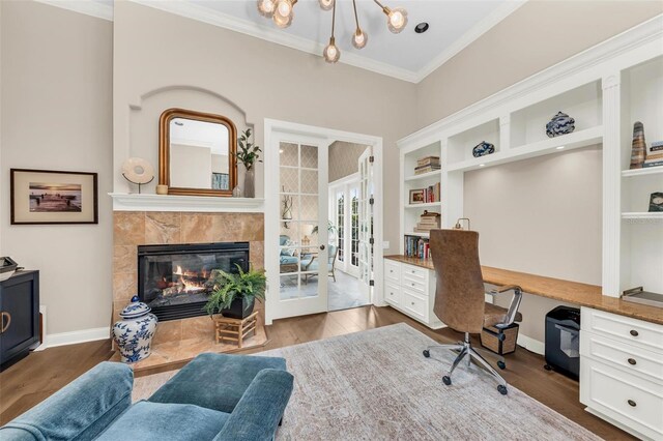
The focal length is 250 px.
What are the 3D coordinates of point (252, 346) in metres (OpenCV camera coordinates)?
(-0.80, 1.27, 2.55)

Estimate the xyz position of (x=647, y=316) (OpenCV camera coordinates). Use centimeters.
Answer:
(181, 55, 144)

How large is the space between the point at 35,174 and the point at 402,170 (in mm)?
4311

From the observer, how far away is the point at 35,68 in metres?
2.53

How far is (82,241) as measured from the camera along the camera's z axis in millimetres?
2688

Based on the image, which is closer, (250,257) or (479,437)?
(479,437)

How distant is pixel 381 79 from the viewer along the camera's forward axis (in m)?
3.90

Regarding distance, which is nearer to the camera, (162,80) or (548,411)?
(548,411)

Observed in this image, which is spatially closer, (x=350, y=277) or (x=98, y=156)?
(x=98, y=156)

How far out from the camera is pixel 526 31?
2.63 metres

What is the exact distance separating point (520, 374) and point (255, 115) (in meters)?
3.74

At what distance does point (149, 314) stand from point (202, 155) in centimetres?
172

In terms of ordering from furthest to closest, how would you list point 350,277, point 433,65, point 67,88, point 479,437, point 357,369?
1. point 350,277
2. point 433,65
3. point 67,88
4. point 357,369
5. point 479,437

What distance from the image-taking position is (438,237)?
82.0 inches

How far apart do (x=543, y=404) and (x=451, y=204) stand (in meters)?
2.09

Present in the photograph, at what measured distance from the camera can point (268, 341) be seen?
2707mm

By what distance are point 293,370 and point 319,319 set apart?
1166 mm

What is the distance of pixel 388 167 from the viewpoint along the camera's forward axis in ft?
12.8

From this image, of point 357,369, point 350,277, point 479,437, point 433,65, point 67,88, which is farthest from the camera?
point 350,277

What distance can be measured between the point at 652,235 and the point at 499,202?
118 centimetres

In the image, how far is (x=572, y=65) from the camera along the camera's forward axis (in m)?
2.01

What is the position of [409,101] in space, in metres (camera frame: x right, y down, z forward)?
(1.28, -1.94, 4.13)

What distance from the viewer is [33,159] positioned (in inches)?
99.6
